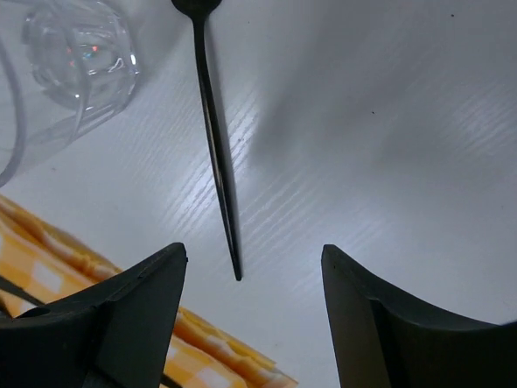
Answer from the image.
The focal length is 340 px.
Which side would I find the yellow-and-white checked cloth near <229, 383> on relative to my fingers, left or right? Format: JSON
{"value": "left"}
